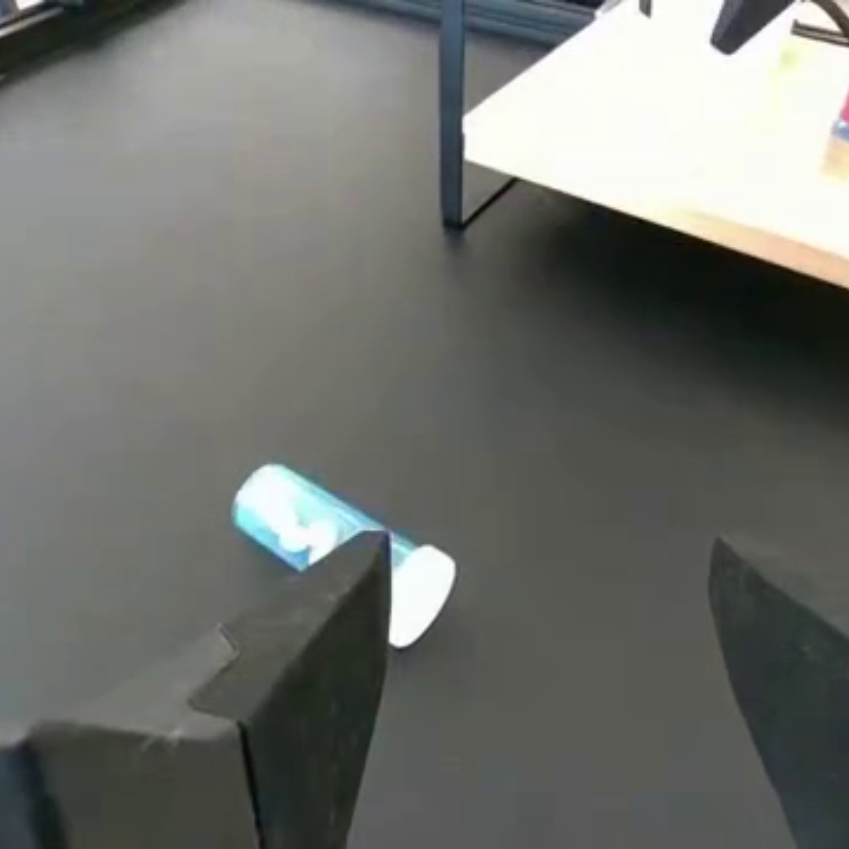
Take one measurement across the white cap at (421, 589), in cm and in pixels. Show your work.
Actual size ≈ 2.4 cm
Edge pixels: (420, 634), (424, 544)
Apparent size = √((424 - 420)² + (634 - 544)²) = 90 px
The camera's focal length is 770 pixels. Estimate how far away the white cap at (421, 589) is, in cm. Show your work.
Depth = focal length × actual size / apparent size = 770 × 2.4 / 90 = 20.5 cm
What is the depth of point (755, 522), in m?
0.242
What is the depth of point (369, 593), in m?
0.090
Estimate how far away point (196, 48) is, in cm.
45.5
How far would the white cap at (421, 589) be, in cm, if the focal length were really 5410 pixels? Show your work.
Depth = focal length × actual size / apparent size = 5410 × 2.4 / 90 = 144.3 cm
